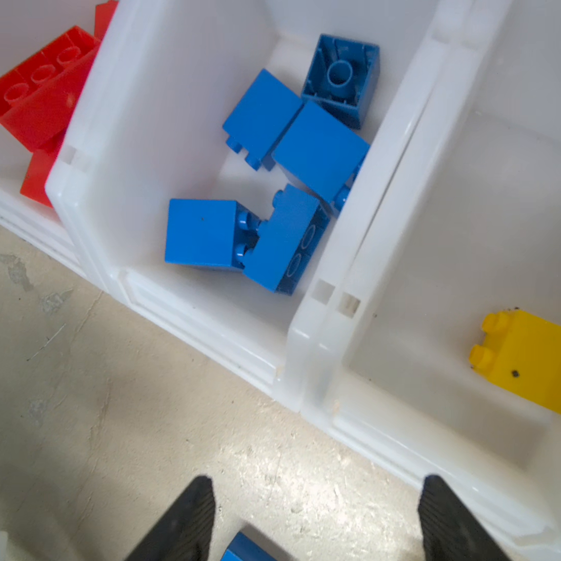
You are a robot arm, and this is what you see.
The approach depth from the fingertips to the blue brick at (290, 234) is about 0.10 meters.
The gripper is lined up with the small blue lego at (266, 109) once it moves 0.03 meters left and 0.09 meters up.
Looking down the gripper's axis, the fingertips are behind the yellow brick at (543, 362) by 0.05 meters.
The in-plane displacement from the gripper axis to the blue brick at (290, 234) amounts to 0.01 meters left and 0.04 meters up.
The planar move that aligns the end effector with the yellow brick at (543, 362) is 0.09 meters right and 0.00 meters up.
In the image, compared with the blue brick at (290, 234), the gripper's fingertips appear lower.
